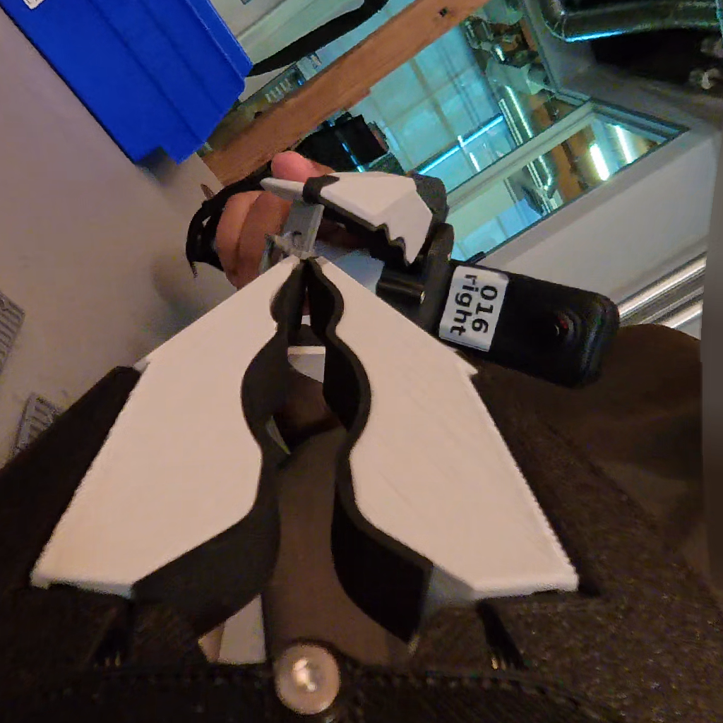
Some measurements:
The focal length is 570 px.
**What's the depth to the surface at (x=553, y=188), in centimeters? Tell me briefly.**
The distance from the camera to the surface at (x=553, y=188) is 412.2cm.

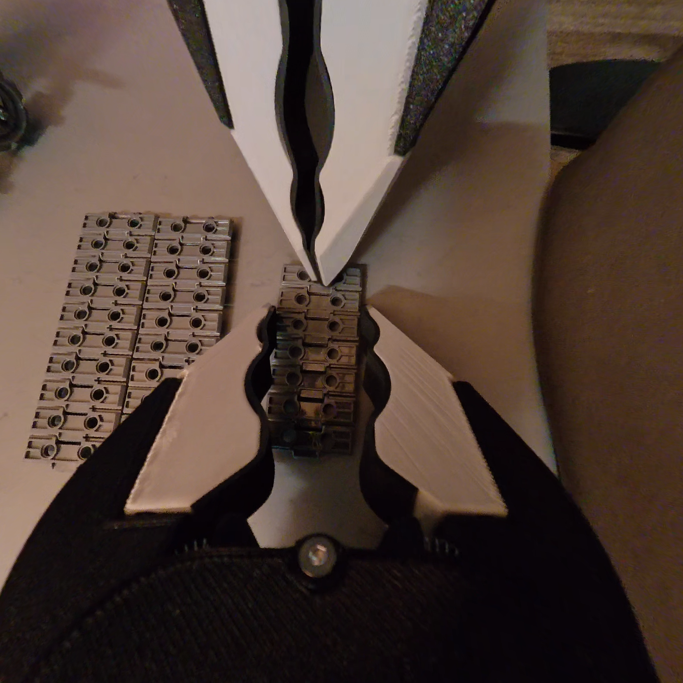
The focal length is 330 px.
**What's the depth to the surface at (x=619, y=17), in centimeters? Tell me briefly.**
The distance from the camera to the surface at (x=619, y=17) is 117.7cm.

